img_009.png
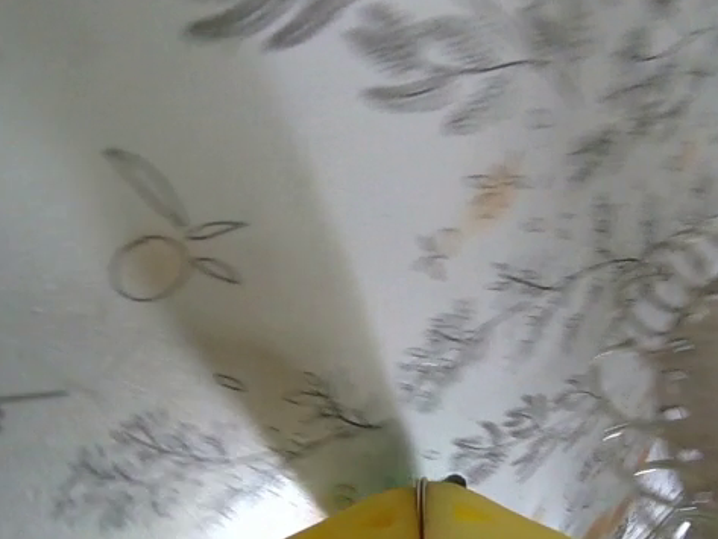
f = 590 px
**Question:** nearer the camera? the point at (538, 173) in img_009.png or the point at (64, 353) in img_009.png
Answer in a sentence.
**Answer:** Of the point at (538, 173) in img_009.png and the point at (64, 353) in img_009.png, nearest the camera position is the point at (64, 353) in img_009.png.

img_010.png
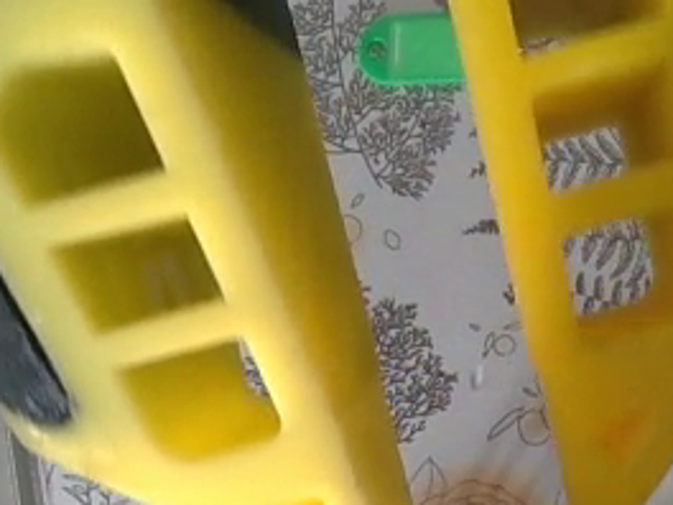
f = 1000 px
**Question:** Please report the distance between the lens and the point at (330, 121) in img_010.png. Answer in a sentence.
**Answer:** Measured from the camera, the point at (330, 121) in img_010.png is 308 mm away.

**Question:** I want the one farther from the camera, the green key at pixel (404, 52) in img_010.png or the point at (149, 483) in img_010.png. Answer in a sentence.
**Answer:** Between the green key at pixel (404, 52) in img_010.png and the point at (149, 483) in img_010.png, the object deeper in the scene is the green key at pixel (404, 52) in img_010.png.

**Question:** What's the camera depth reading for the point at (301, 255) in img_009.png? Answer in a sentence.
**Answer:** The z-distance from the camera to the point at (301, 255) in img_009.png is 82 mm.

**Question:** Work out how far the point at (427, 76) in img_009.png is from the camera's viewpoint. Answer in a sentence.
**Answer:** The camera is separated from the point at (427, 76) in img_009.png by 85 mm.

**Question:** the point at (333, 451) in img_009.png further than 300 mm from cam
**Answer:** No

